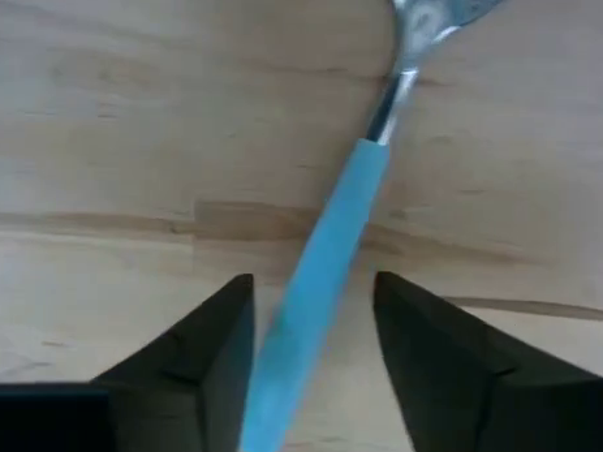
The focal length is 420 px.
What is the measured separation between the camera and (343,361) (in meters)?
0.124

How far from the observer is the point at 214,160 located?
0.112 m

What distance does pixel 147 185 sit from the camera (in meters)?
0.115

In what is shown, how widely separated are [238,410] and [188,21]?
91mm

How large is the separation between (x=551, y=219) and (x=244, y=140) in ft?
0.260

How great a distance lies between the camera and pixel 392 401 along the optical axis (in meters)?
0.125

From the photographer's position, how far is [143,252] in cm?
12.1

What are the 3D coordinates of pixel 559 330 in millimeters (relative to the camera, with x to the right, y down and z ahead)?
(68, 28, 115)

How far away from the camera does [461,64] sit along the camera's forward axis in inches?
3.93

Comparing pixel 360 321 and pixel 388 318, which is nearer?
pixel 388 318

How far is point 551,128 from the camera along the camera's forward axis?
0.333 ft

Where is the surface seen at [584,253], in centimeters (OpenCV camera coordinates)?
(7.1, 0.7, 10.9)

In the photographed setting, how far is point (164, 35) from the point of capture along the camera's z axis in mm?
104

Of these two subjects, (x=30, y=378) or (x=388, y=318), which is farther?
(x=30, y=378)

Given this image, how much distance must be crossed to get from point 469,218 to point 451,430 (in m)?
0.055

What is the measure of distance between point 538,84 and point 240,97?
0.070m

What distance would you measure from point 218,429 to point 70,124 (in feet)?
0.294

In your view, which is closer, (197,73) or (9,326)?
(197,73)

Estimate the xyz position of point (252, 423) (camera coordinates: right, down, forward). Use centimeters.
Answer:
(-1.2, 4.7, 10.1)

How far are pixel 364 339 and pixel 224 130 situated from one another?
2.71 inches

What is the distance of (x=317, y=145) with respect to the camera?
0.108m
